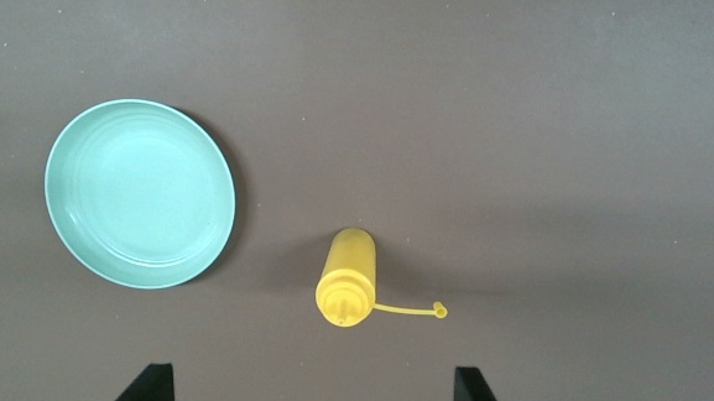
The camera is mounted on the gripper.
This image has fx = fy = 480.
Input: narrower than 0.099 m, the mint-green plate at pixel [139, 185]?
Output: nope
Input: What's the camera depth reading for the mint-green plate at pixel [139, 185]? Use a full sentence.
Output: From the lens, the mint-green plate at pixel [139, 185] is about 0.506 m away.
